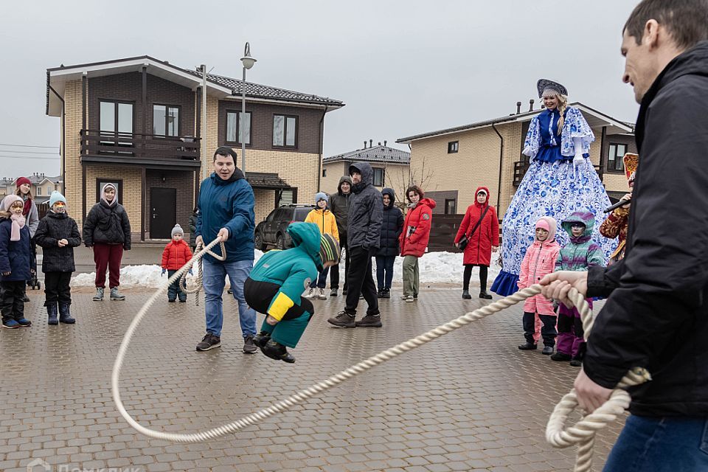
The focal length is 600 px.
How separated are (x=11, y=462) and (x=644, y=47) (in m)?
4.06

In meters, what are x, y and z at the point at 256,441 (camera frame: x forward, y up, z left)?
(4.21, -1.43, 0.68)

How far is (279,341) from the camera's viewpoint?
15.3 feet

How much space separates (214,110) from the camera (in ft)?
92.6

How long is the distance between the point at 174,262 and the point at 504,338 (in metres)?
5.77

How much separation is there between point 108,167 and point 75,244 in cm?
1959

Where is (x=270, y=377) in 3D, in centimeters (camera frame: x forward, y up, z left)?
(586, -137, 81)

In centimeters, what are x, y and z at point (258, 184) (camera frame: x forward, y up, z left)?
(2825, 244, 447)

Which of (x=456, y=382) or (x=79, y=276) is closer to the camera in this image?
(x=456, y=382)

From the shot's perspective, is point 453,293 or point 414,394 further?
point 453,293

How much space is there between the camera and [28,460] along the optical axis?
148 inches

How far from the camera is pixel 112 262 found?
10.3 meters

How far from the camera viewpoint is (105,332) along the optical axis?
774 cm

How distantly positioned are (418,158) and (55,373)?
34707 millimetres

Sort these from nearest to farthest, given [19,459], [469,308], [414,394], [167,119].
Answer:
1. [19,459]
2. [414,394]
3. [469,308]
4. [167,119]

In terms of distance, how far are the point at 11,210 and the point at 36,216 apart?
2192 mm

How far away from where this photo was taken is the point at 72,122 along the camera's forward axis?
25891 mm

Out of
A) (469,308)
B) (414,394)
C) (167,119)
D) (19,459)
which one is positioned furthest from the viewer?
(167,119)

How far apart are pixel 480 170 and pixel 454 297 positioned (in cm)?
2255

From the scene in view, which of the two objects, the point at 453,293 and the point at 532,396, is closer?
the point at 532,396

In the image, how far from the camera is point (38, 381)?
216 inches

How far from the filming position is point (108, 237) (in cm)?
1001

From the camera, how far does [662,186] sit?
1575 mm
